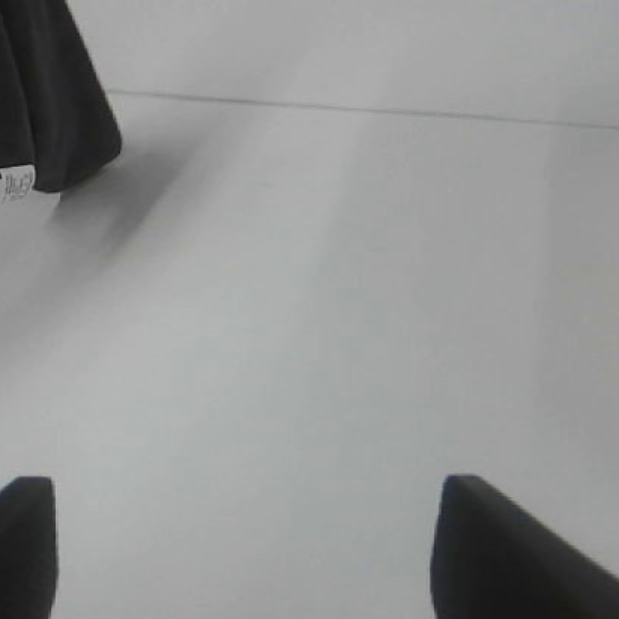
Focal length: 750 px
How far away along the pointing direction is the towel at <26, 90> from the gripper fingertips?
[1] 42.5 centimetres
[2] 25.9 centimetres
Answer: [1] 42.5 centimetres
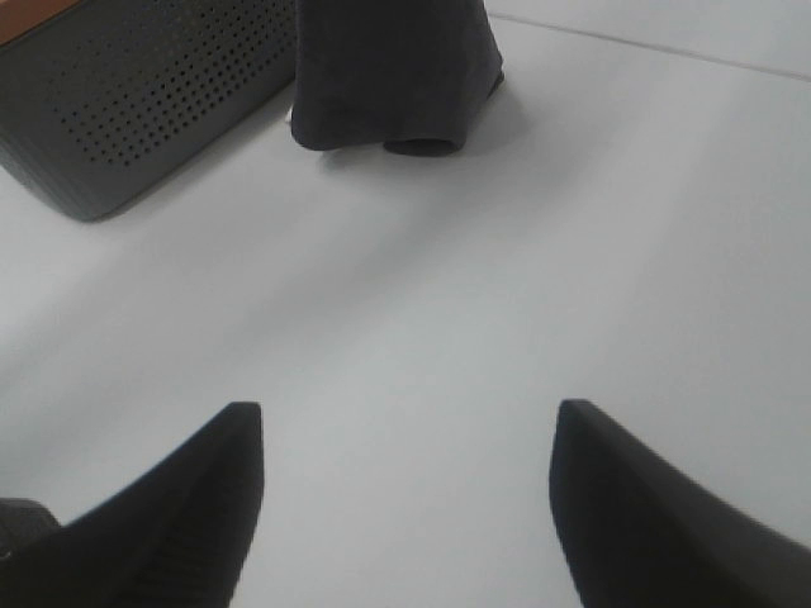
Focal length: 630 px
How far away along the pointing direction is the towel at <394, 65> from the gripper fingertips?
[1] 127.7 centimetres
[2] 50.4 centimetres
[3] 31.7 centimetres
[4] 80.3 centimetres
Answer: [3] 31.7 centimetres
